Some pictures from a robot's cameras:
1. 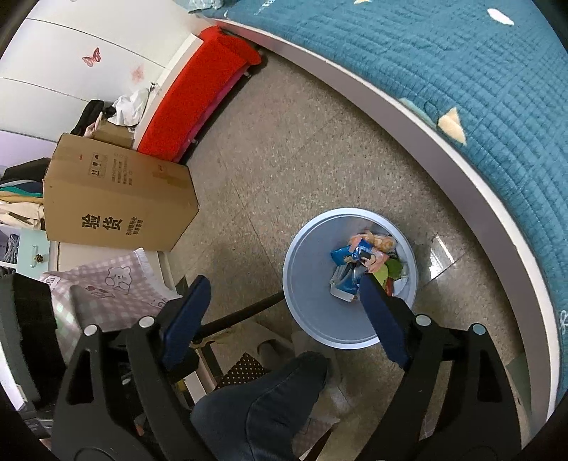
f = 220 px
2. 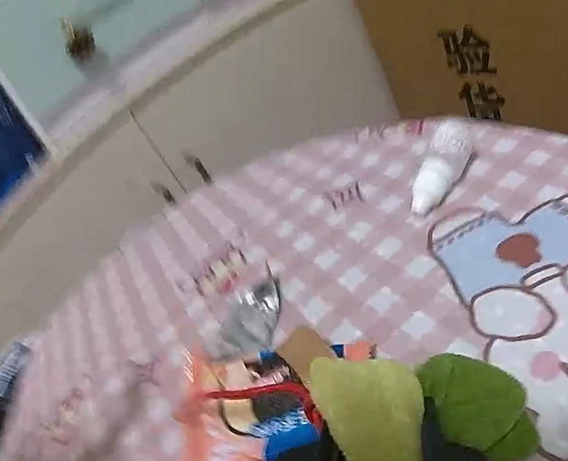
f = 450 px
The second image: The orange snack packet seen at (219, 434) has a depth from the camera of 7.1 inches.
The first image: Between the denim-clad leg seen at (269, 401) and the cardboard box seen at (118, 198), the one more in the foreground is the denim-clad leg.
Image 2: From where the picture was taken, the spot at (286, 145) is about 33.0 inches away.
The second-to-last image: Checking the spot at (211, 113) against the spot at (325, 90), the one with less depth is the spot at (325, 90).
